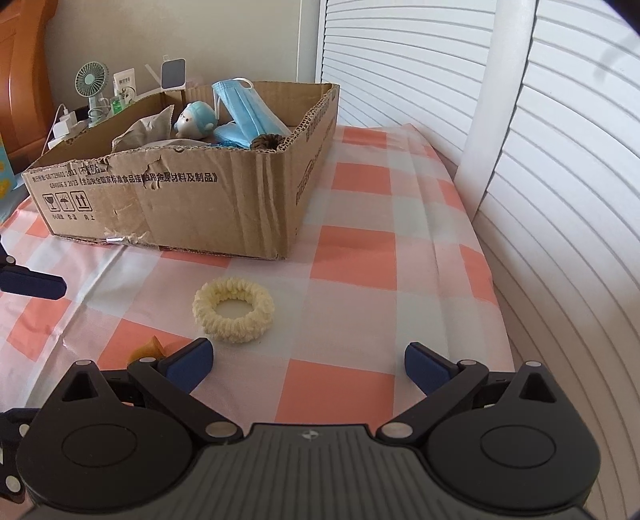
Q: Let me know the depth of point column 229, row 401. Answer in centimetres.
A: 13.3 centimetres.
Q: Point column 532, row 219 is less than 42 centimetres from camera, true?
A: Yes.
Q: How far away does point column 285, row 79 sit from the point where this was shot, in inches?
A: 33.0 inches.
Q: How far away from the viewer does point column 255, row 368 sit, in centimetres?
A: 14.6 centimetres.
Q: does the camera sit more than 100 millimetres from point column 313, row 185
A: Yes.
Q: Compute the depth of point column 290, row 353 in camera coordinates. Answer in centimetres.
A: 15.2 centimetres.
